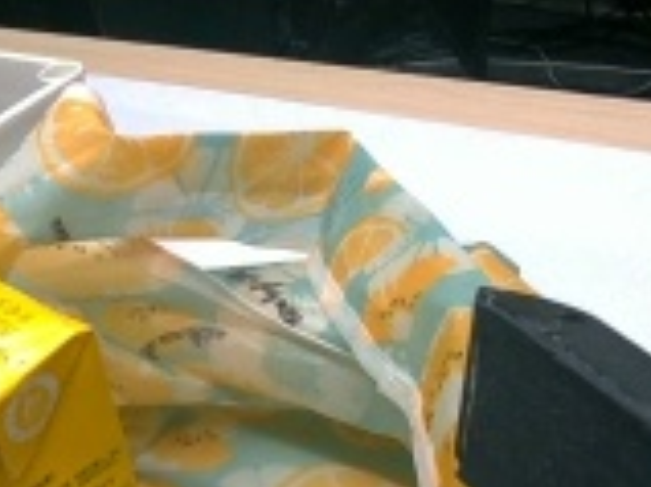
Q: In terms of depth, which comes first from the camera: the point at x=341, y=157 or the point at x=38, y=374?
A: the point at x=38, y=374
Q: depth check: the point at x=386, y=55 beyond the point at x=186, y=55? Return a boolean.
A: true
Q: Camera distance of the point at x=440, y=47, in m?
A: about 2.014 meters
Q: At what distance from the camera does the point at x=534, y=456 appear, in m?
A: about 0.093 meters
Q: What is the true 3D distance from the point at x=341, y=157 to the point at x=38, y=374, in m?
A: about 0.124 meters
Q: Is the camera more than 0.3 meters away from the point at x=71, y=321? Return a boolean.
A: false
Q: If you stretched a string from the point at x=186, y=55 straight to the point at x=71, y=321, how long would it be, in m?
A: about 0.453 meters
